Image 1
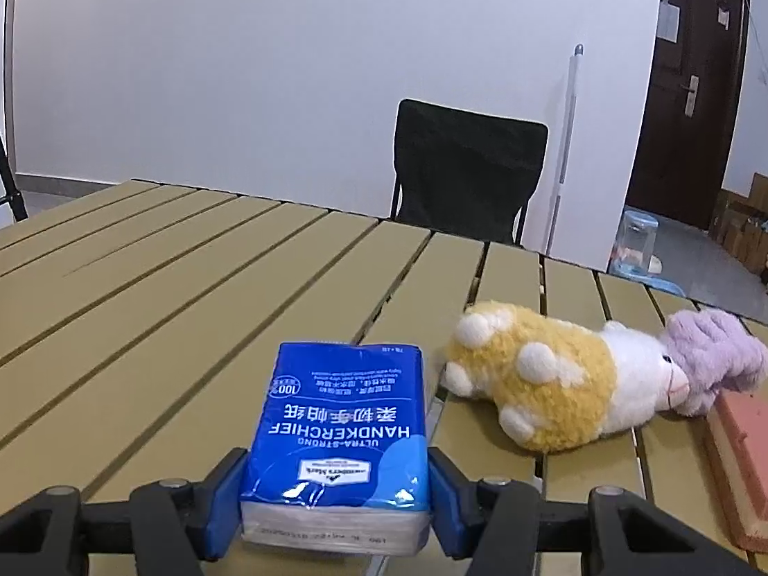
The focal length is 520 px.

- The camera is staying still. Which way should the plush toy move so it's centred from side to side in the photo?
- Left.
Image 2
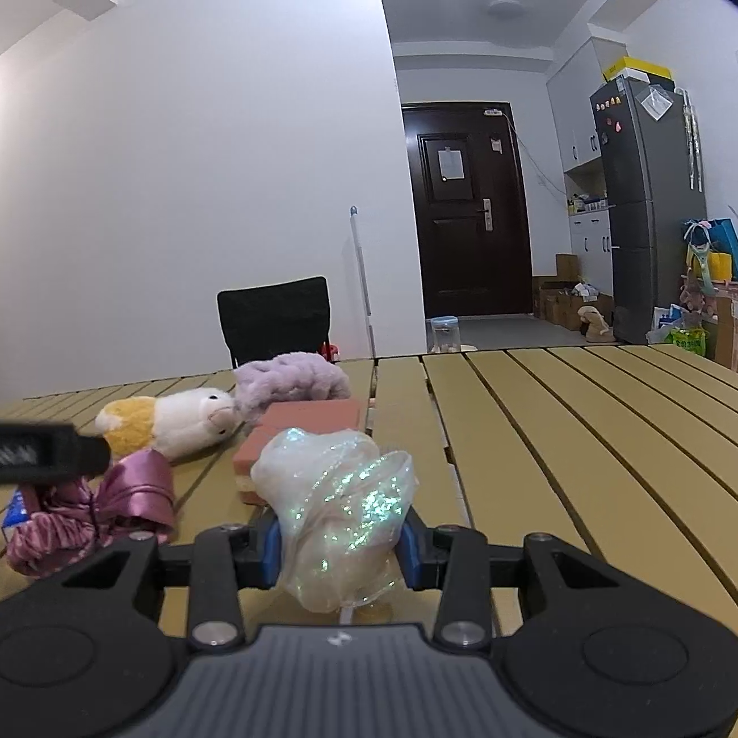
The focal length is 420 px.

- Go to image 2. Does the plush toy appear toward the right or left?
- Left.
